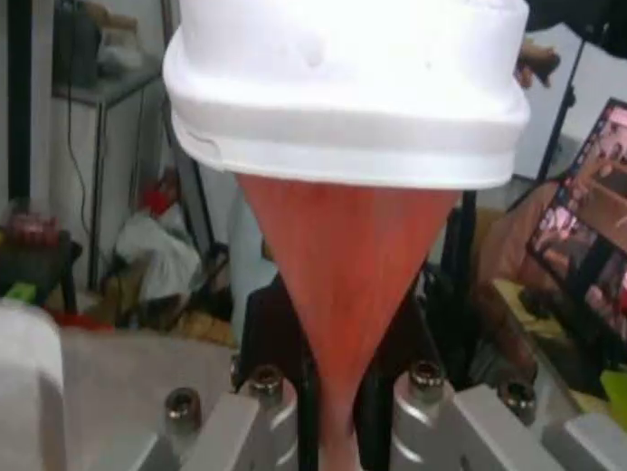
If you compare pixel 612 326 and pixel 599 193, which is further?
pixel 599 193

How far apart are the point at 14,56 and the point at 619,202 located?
5.149 ft

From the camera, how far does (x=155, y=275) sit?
1.791m

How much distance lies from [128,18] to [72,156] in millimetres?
772

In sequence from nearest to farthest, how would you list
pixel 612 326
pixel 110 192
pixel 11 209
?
pixel 612 326
pixel 11 209
pixel 110 192

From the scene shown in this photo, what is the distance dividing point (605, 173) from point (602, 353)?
0.416 m

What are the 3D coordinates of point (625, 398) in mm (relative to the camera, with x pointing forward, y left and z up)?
(971, -655, -259)

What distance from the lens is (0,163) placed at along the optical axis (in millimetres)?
1145

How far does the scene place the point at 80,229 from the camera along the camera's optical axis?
66.45 inches

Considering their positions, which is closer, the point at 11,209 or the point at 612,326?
the point at 612,326

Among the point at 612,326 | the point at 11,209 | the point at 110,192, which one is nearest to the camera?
the point at 612,326

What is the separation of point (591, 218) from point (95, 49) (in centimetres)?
165.6

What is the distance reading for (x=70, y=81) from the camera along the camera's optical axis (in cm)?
155.5

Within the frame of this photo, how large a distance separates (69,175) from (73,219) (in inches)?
5.17

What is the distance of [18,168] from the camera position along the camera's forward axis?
3.874 feet

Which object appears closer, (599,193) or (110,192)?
(599,193)

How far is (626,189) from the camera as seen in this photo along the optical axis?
3.882 ft

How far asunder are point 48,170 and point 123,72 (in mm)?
604

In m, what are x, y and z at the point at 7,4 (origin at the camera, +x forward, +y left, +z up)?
(1.054, 0.755, 0.428)

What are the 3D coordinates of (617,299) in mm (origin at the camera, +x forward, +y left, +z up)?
(1072, -704, -112)

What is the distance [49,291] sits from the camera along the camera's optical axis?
108.3cm

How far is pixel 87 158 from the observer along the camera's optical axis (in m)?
1.633

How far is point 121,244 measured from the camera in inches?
75.23
